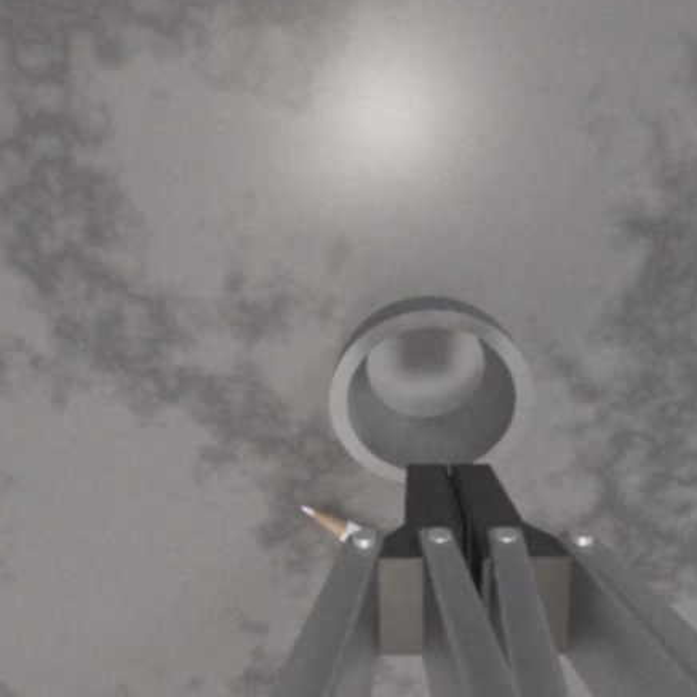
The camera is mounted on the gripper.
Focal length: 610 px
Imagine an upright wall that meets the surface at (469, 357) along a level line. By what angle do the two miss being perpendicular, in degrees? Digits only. 0
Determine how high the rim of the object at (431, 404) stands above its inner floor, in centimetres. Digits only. 2
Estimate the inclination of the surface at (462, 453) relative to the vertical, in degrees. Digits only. 4
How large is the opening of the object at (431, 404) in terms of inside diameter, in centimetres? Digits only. 5
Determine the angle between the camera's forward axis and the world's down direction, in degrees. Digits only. 27
